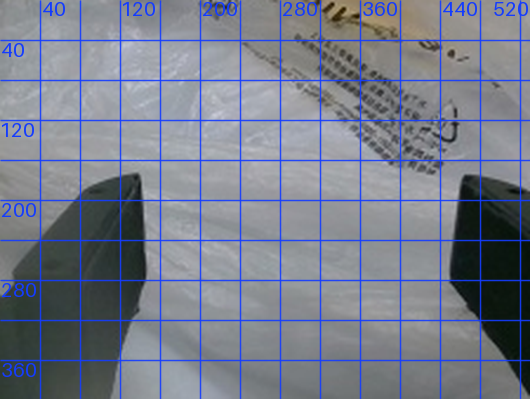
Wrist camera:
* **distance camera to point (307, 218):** 0.170 m
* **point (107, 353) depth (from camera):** 0.077 m
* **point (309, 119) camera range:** 0.198 m
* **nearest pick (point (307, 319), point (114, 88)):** Point (307, 319)
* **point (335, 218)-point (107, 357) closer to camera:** Point (107, 357)
